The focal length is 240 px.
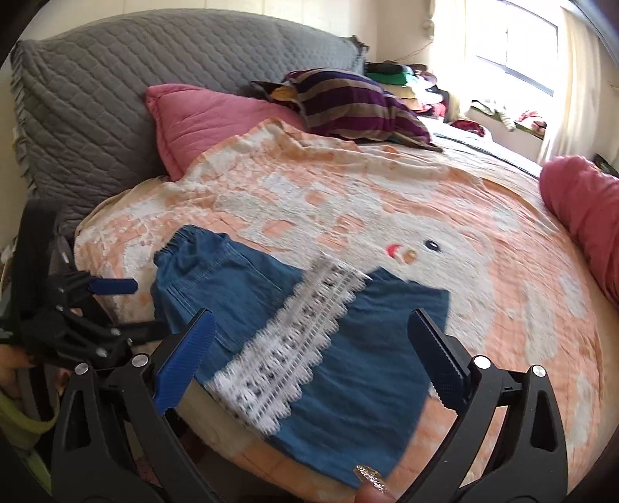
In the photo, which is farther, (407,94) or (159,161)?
(407,94)

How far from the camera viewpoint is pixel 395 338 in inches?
8.42

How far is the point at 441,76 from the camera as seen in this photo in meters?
1.741

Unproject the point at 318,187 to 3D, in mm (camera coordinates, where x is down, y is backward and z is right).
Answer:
(-130, -509, 21)

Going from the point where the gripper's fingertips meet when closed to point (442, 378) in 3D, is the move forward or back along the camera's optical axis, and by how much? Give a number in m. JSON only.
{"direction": "back", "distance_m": 0.058}

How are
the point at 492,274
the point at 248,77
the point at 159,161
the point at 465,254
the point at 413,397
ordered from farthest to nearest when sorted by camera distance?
the point at 248,77 → the point at 159,161 → the point at 465,254 → the point at 492,274 → the point at 413,397

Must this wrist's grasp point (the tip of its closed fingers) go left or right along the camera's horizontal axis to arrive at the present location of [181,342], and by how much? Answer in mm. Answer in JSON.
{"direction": "left", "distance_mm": 52}

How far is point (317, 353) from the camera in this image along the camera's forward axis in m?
0.209

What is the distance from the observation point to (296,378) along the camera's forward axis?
0.624 ft

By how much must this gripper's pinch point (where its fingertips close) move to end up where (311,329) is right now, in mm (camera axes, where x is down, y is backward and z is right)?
(45, -100, 1)

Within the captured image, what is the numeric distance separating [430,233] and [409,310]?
8.53 inches

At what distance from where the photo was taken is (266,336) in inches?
8.79

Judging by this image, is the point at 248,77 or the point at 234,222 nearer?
the point at 234,222

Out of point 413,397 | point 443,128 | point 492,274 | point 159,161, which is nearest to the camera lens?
point 413,397

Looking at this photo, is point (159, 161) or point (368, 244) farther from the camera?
point (159, 161)

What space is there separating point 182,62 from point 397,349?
0.886 meters

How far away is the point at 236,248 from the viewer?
30.1cm

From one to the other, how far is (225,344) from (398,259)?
0.265 m

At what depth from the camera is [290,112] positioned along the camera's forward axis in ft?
2.344

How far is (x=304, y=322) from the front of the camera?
0.770 feet

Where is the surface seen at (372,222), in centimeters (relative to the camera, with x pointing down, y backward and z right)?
(-4.6, -42.1, 11.5)

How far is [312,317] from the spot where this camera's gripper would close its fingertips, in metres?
0.114

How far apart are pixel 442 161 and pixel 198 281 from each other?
32.49 inches

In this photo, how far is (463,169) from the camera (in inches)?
22.73

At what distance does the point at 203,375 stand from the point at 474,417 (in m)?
0.220

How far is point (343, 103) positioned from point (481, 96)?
8.189ft

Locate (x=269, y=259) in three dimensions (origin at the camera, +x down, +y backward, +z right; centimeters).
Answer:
(1.5, -30.7, -5.1)
